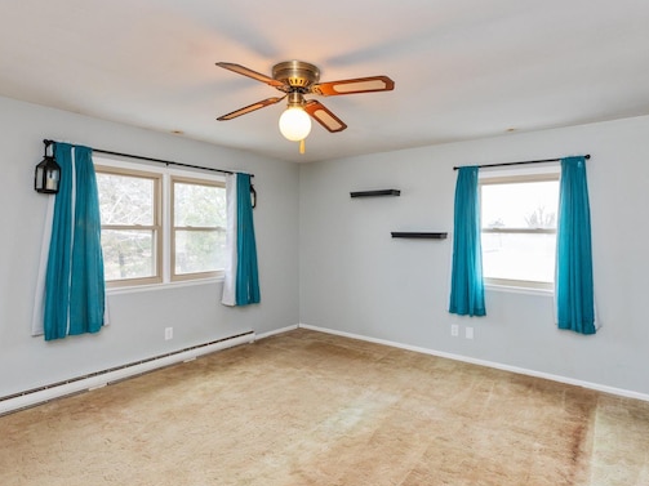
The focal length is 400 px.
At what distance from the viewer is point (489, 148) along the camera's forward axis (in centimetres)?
435

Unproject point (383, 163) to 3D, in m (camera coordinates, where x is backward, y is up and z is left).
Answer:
(-5.21, 1.06, -0.79)

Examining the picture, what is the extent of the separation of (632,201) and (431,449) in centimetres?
286

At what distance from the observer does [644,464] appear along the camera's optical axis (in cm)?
257

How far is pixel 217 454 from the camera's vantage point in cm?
268

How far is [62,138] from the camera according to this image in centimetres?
352

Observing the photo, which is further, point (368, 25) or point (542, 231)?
point (542, 231)

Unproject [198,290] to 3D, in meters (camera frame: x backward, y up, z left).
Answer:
(-4.72, -0.56, 1.49)

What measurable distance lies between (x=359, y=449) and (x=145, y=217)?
3.11m

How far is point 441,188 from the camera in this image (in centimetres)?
471

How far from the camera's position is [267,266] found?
562 cm

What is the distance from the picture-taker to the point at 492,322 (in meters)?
4.39

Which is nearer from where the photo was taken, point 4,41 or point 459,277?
point 4,41

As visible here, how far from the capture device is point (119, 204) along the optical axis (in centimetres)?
403

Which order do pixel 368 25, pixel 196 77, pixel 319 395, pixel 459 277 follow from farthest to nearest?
pixel 459 277
pixel 319 395
pixel 196 77
pixel 368 25

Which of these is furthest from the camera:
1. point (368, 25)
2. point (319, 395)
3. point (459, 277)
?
point (459, 277)

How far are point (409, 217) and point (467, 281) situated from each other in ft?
3.59

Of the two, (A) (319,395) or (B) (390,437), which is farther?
(A) (319,395)

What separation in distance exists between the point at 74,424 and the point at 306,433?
176 centimetres

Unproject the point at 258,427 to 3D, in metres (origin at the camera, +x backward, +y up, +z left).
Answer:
(-3.05, -1.39, 0.50)

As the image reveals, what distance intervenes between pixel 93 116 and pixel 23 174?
802 millimetres

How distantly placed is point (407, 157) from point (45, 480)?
4488mm

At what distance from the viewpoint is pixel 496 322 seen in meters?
4.36
